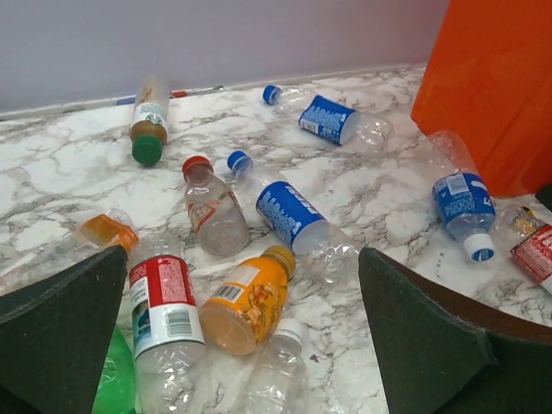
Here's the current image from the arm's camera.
**my fingertips and the green bottle at (113, 406), less than 11 centimetres apart?**
no

